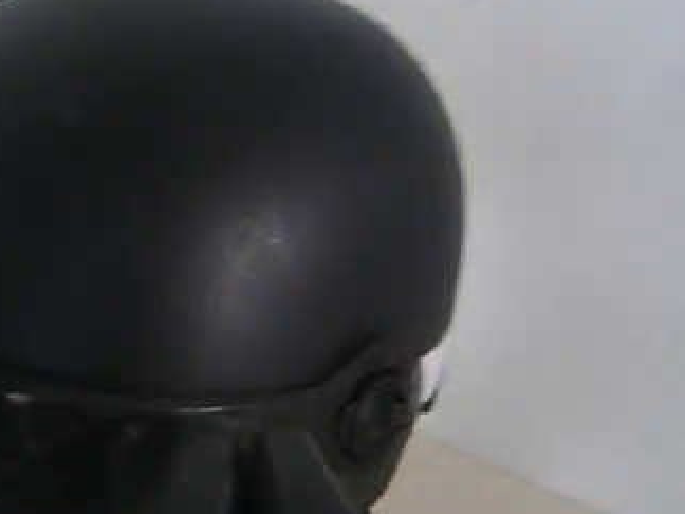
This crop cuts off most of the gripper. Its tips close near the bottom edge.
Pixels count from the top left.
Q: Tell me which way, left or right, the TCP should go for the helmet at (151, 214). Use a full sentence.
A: To grasp the helmet at (151, 214), the jaws have to slide left.
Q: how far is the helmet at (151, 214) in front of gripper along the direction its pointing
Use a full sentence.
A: The approach depth from the fingertips to the helmet at (151, 214) is about 17.1 cm.
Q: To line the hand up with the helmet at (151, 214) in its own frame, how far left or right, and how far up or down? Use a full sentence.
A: The sideways and vertical offset from the gripper's axis to the helmet at (151, 214) is 2.6 cm left and 2.9 cm down.
